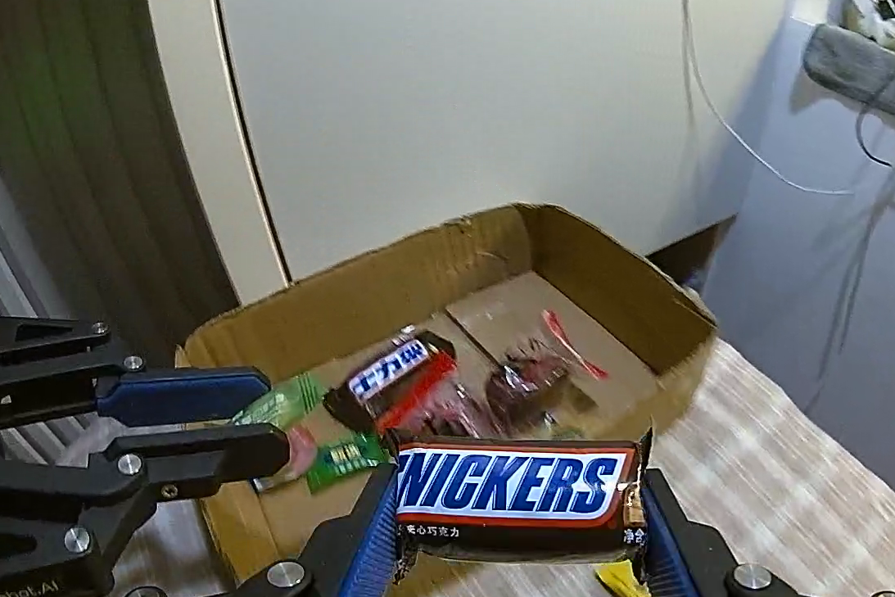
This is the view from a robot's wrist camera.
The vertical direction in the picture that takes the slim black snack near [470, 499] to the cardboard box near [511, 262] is up.
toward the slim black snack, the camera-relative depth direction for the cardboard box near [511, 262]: closer
